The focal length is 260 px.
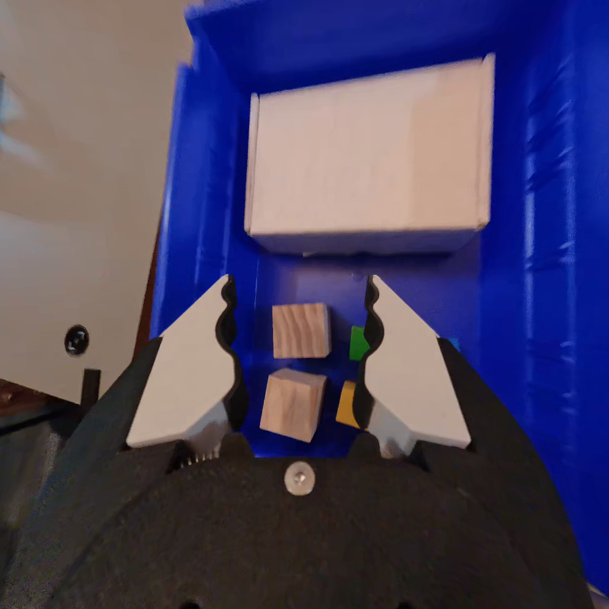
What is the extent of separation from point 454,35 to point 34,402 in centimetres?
170.3

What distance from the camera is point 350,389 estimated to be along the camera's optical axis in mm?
189

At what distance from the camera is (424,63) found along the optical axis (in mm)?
171

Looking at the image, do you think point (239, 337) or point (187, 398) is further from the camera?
point (239, 337)

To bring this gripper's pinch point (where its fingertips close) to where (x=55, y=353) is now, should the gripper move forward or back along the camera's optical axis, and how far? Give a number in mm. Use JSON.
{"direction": "forward", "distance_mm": 124}

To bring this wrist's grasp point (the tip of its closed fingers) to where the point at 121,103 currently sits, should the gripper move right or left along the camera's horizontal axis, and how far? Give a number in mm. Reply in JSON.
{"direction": "left", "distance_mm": 206}

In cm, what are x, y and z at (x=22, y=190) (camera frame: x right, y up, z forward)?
(-34.5, 14.0, 31.2)

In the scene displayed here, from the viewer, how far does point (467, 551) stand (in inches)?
1.63

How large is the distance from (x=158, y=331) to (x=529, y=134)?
0.794ft

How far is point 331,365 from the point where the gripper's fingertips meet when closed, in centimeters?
9.4

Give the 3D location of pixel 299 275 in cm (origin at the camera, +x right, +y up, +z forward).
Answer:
(-0.4, 2.6, 22.7)

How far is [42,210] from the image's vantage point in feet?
0.987

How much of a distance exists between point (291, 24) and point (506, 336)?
23.3 cm

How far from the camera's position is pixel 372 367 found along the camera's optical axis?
79mm

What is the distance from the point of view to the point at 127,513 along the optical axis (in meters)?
0.045

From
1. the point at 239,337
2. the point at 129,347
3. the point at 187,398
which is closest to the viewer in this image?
the point at 187,398

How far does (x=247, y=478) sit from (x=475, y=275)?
8.22 inches

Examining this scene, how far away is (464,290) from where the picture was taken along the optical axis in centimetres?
19.5

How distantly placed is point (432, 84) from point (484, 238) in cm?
10.8

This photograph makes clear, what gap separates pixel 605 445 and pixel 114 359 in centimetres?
34.9

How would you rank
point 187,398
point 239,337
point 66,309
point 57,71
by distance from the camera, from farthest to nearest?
point 57,71
point 66,309
point 239,337
point 187,398

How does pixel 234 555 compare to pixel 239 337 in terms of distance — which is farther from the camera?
pixel 239 337

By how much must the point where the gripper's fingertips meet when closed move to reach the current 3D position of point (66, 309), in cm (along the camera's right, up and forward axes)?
(-26.0, -1.9, 12.6)

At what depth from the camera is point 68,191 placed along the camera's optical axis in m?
0.294

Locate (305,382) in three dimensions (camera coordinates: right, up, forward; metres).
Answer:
(0.001, -0.057, 0.186)

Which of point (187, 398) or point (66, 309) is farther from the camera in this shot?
point (66, 309)

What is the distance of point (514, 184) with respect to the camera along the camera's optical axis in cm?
16.1
